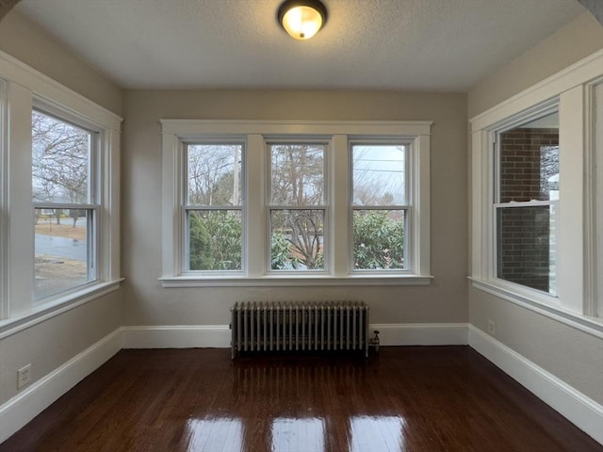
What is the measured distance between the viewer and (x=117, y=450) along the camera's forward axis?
1.69m

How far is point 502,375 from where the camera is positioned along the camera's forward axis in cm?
247

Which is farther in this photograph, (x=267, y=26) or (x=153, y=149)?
(x=153, y=149)

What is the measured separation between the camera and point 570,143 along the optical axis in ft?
6.40

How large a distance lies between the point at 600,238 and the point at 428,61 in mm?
1702

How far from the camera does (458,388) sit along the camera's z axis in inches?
89.9

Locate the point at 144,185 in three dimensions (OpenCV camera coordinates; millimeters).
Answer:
(-1513, -386, 2930)

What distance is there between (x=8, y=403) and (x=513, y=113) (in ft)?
13.0

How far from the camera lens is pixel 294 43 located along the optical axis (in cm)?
217

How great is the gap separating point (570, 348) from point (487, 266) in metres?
0.94

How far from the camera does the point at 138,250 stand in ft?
9.66

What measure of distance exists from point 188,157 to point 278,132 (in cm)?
93

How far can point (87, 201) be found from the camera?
2607 millimetres

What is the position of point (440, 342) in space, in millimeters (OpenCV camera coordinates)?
(1382, 1157, 3021)

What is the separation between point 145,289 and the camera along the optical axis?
295 centimetres

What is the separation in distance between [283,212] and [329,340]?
1287 mm

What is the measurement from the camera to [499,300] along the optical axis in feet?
8.55

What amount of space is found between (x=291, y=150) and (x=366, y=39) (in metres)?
1.21

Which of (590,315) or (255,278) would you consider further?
(255,278)

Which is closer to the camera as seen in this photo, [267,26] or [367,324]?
[267,26]

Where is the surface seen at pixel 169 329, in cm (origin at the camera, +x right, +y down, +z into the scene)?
(-129, 100, 296)
